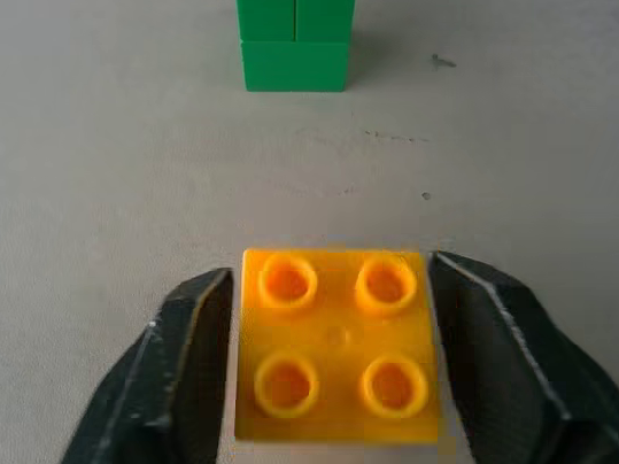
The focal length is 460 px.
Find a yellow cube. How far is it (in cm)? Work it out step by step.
Location: (338, 368)
Opposite edges: (240, 344), (433, 347)
Size in pixels = √((433 − 240)² + (347 − 344)²) = 193 px
True size ≈ 3.4 cm
Distance from the camera = focal length × true size / size in pixels = 460 × 3.4 / 193 = 8.1 cm
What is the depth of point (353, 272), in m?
0.09
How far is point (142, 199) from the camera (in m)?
0.12
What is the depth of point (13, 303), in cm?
11.2
